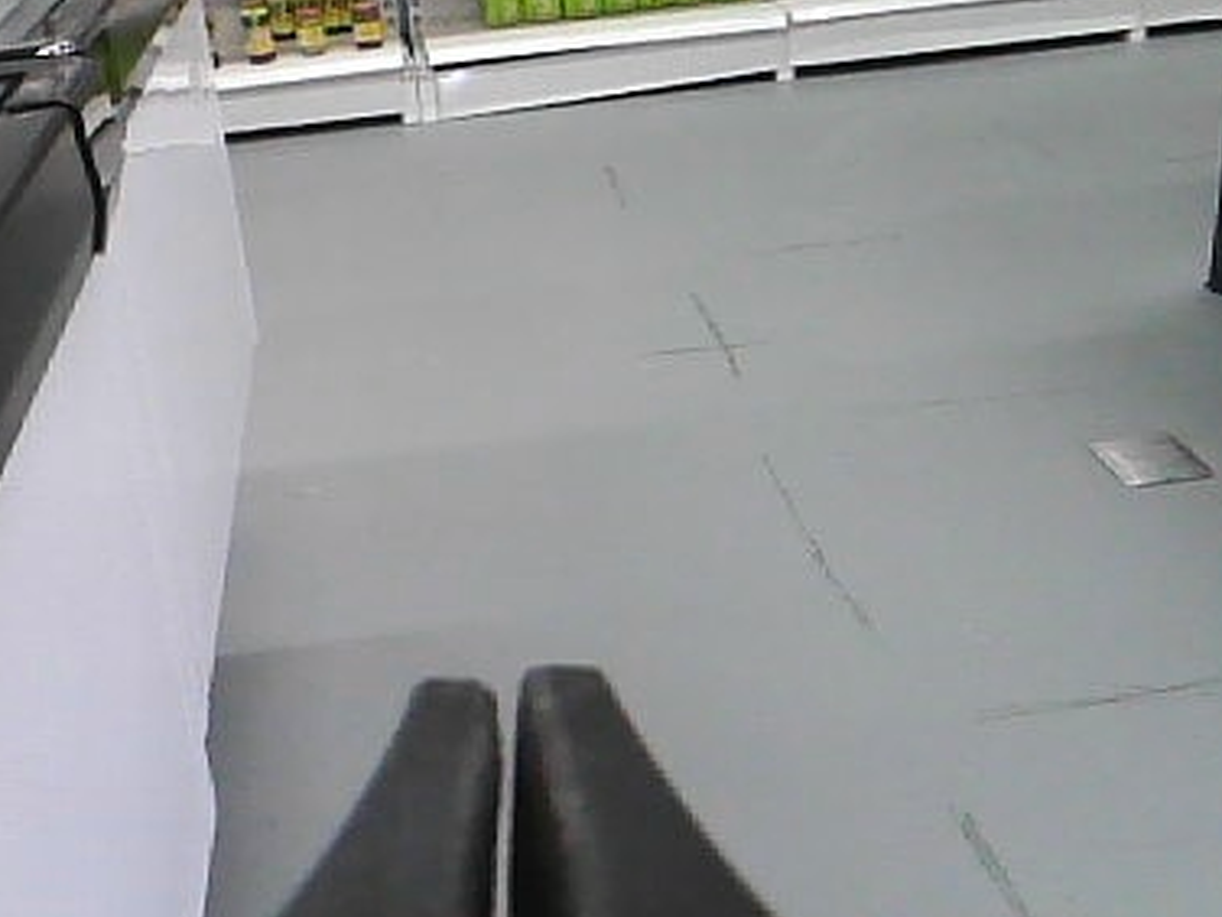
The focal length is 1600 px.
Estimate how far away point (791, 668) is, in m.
1.727
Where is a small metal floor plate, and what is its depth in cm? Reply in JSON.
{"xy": [1145, 463], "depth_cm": 206.9}
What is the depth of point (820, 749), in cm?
159.8
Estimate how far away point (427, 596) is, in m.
1.925
